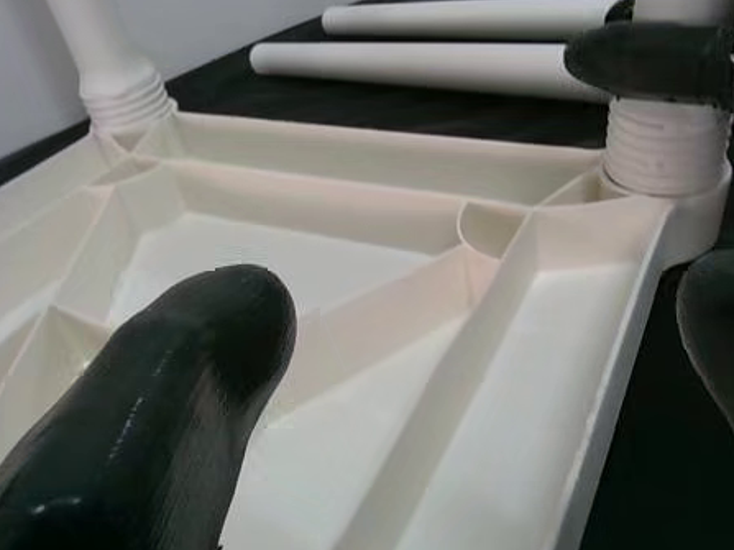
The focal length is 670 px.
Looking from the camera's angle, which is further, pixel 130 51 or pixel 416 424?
pixel 130 51

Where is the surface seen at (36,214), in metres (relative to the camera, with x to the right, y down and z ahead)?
(-0.166, -0.031, 0.354)

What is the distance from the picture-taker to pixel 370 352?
0.246m

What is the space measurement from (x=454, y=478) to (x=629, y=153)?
138 millimetres

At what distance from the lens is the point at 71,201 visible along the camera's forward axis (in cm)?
36.0

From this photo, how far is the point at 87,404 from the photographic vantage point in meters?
0.066

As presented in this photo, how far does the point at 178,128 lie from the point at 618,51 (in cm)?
26.2

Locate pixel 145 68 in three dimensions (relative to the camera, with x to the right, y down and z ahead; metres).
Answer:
(-0.127, -0.120, 0.393)

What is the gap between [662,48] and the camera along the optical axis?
0.704ft

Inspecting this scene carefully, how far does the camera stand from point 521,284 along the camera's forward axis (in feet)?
0.814

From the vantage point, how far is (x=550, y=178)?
274mm

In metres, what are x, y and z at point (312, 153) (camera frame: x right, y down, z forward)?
(-0.027, -0.061, 0.339)

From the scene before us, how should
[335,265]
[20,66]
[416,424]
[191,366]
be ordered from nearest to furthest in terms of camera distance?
[191,366]
[416,424]
[335,265]
[20,66]

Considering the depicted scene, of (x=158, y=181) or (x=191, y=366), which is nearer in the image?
(x=191, y=366)

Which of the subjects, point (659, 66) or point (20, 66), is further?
point (20, 66)

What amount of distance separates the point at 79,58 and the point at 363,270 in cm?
22.1

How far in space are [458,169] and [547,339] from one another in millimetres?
95

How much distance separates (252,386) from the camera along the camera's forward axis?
8.8cm

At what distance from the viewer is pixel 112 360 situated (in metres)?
0.072

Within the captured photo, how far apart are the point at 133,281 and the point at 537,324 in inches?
7.80

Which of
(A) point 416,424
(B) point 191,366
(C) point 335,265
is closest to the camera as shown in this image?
(B) point 191,366

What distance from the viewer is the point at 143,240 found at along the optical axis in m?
0.365

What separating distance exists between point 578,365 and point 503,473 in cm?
4.8
